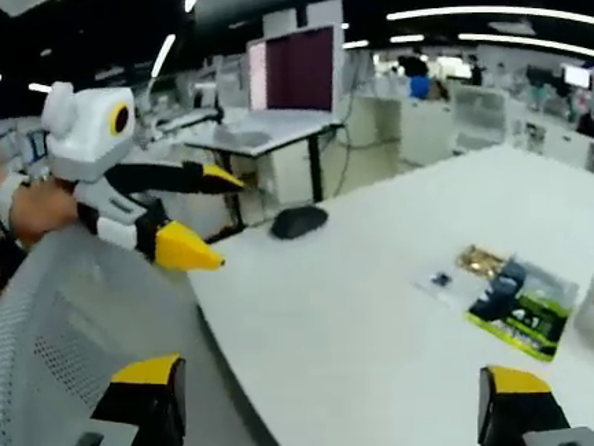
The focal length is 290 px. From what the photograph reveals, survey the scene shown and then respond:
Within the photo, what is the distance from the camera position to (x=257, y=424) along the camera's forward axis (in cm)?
22.0

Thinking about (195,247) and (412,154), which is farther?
(412,154)

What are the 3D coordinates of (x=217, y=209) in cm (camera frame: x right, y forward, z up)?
(-52.1, 185.6, 9.1)

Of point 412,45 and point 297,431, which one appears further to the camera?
point 412,45

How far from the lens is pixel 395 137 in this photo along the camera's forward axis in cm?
357.1

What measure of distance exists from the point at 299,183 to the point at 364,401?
6.561ft

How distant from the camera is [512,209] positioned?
0.461 m

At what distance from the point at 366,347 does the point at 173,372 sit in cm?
21.9

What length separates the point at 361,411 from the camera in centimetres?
20.1

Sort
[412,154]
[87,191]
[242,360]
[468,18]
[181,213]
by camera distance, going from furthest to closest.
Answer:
1. [468,18]
2. [412,154]
3. [181,213]
4. [242,360]
5. [87,191]

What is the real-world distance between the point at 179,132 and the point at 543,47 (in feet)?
18.464

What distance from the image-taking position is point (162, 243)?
182mm

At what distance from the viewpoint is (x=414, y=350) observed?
246 millimetres

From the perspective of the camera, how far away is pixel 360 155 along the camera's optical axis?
3384mm

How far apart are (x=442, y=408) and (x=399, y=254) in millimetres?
234

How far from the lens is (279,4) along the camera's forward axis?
0.549 m

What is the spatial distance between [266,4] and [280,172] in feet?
4.912

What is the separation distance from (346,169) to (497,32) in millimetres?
4257

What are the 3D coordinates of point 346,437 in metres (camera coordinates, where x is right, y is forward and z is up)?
(0.035, 0.182, -0.169)

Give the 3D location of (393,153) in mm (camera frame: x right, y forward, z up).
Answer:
(1176, 3397, 878)

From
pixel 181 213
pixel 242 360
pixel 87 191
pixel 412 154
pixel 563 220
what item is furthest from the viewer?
pixel 412 154

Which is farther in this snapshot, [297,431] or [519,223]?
[519,223]

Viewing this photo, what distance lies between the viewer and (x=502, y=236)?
38.6 cm
